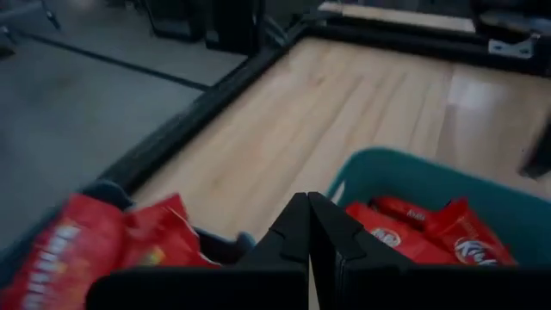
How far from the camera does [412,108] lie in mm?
333

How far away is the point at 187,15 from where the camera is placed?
2338 millimetres

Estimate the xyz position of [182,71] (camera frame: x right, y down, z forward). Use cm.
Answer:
(-71.8, -65.4, 209.1)

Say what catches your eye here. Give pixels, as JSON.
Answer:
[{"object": "teal bin", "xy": [413, 186]}, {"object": "dark bin", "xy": [222, 249]}]

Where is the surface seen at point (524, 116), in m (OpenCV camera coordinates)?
(0.278, -0.046, 0.310)

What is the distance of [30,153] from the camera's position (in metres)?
1.533

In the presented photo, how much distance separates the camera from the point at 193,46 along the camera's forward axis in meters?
2.367

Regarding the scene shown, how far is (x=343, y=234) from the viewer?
0.232 feet

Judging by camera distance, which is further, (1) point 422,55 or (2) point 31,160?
(2) point 31,160

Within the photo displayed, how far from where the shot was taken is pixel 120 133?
5.302 feet

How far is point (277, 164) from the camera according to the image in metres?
0.281

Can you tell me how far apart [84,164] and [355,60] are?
154.7cm

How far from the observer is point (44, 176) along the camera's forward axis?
1.410 meters

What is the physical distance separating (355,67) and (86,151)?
162.0 cm

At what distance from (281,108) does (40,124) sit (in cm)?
201.7

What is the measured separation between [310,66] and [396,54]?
0.135 meters

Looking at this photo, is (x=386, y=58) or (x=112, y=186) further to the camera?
(x=386, y=58)
